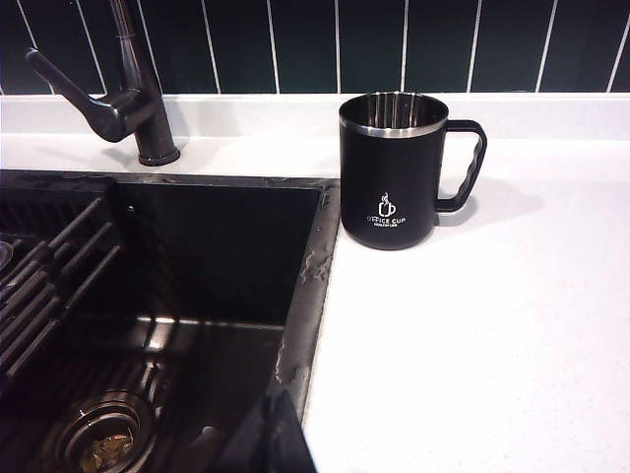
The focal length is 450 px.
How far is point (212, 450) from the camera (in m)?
0.449
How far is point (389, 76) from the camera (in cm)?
54.0
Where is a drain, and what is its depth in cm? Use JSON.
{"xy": [96, 443], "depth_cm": 48.9}
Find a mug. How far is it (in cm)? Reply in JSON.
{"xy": [393, 172], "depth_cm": 33.6}
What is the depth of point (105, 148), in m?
0.585
